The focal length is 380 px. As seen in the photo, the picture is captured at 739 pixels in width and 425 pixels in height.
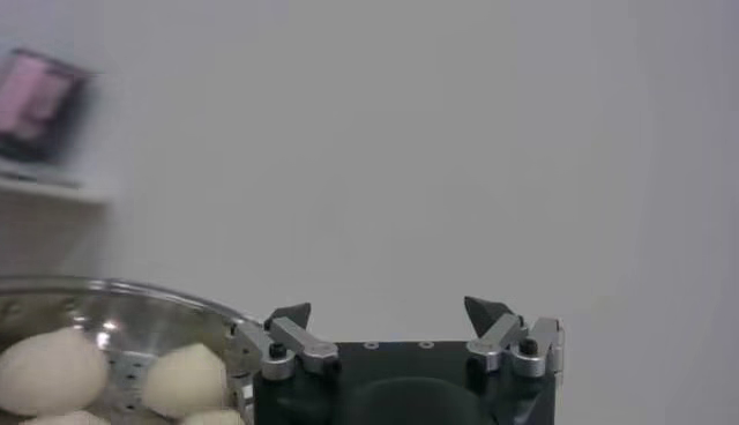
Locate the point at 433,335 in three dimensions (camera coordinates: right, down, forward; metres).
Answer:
(0.088, 0.167, 0.548)

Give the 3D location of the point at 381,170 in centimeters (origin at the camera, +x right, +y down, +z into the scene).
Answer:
(1.5, -8.2, 63.2)

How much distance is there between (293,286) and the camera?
641 mm

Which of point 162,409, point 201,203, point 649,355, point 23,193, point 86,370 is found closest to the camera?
point 86,370

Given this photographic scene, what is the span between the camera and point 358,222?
625 millimetres

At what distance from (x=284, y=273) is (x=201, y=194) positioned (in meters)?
0.26

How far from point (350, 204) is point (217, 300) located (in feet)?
0.99

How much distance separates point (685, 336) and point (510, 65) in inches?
17.58

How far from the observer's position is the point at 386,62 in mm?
686

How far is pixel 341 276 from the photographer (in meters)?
0.61

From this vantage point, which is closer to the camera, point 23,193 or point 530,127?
point 530,127

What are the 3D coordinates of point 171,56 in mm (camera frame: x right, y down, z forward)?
(-469, -381, 879)

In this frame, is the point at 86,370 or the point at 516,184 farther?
the point at 516,184

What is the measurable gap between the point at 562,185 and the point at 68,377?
0.59m

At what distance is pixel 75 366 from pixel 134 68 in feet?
2.80

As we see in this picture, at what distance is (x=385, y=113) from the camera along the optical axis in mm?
660

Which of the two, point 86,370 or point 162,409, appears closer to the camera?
point 86,370

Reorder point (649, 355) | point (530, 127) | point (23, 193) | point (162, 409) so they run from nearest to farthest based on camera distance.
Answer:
point (162, 409) → point (649, 355) → point (530, 127) → point (23, 193)

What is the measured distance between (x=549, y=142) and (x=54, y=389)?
617 mm

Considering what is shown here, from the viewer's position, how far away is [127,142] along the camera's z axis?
0.87 metres

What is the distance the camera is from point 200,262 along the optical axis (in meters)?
0.72

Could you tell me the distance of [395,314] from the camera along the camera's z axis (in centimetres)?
57.2

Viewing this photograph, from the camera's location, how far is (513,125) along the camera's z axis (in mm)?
580
